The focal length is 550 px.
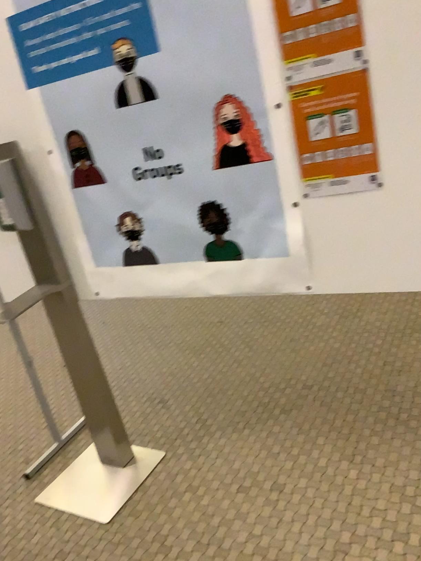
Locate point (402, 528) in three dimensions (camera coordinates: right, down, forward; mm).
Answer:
(587, 758, 1685)

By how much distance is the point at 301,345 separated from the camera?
9.54 feet

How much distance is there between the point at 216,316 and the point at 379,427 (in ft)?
5.08

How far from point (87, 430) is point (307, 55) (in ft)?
5.70

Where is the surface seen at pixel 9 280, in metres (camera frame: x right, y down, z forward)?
(-0.79, 0.00, 2.15)

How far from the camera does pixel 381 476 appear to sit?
6.25 ft

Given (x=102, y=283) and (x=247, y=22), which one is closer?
(x=247, y=22)

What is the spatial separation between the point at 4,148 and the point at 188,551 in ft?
4.88

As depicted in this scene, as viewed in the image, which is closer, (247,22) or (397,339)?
(247,22)

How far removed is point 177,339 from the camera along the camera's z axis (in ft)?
10.9

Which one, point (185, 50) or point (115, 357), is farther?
point (115, 357)

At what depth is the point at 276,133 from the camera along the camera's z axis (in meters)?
1.46

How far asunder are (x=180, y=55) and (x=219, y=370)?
175 cm

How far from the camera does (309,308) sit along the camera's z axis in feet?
10.8

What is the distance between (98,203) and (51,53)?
0.47m

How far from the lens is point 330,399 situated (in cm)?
240

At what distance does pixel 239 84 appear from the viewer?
146 cm

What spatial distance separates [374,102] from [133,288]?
973 mm

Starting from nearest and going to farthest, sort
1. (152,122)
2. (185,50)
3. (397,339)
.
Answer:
(185,50) < (152,122) < (397,339)

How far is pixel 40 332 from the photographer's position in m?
3.92

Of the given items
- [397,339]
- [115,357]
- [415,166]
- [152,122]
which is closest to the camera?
[415,166]

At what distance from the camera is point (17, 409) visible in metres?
2.99

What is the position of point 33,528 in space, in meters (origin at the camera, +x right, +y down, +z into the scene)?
(-0.67, 0.94, 2.05)
